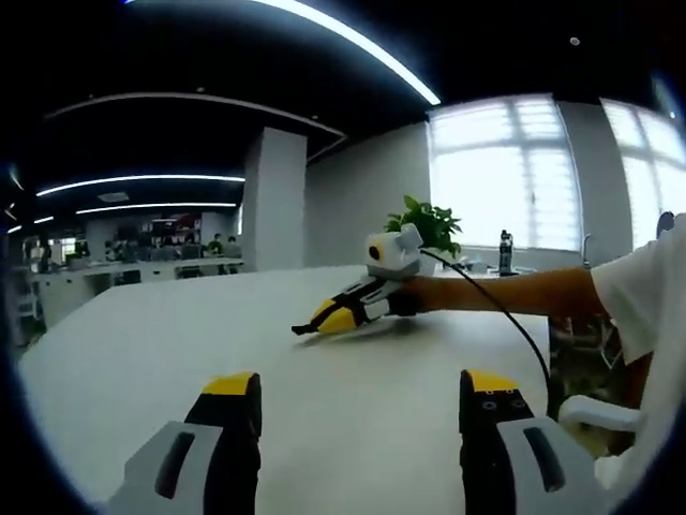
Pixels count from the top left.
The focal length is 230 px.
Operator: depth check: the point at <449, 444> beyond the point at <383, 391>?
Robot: no
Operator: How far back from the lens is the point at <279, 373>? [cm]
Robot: 20.0 cm
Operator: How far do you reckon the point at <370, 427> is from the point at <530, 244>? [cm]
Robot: 235.1 cm
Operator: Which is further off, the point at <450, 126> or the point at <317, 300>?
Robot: the point at <450, 126>
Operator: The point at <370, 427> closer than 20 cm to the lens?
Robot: yes
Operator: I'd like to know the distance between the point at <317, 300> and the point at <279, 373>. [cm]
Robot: 30.1 cm
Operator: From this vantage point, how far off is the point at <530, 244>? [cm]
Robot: 170.4 cm
